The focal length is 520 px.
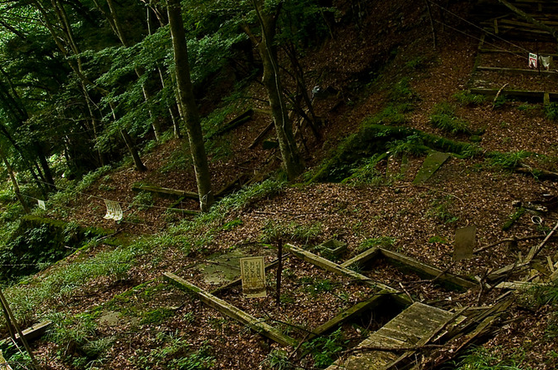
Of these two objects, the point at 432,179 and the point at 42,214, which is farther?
the point at 42,214

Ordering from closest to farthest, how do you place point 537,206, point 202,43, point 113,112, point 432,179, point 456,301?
point 456,301, point 537,206, point 432,179, point 202,43, point 113,112

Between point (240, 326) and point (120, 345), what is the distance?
1.57m

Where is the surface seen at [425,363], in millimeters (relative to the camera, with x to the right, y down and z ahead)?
(1347, 1640, 4840)

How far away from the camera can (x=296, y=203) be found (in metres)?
10.3

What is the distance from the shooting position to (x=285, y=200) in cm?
1066

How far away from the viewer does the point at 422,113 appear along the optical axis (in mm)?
12288

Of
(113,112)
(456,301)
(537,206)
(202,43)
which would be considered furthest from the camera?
(113,112)

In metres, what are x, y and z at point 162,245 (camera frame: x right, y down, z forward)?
(-2.15, 1.11, 9.81)

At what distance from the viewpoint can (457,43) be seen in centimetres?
1498

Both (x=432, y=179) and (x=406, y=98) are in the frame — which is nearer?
(x=432, y=179)

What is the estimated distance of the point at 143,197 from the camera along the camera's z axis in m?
14.4

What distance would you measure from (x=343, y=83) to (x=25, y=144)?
35.1 feet

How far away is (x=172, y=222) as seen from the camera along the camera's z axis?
12632 millimetres

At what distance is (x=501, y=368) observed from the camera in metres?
4.22

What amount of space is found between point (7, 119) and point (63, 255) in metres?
6.93

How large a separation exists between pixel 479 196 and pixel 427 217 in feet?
3.36

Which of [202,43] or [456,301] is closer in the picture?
[456,301]

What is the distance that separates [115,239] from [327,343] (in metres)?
7.58

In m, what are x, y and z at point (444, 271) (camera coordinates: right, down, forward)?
(2.16, 1.13, 6.79)

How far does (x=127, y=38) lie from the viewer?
1545cm

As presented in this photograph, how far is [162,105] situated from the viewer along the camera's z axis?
13.6 metres

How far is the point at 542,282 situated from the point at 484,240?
6.36 feet
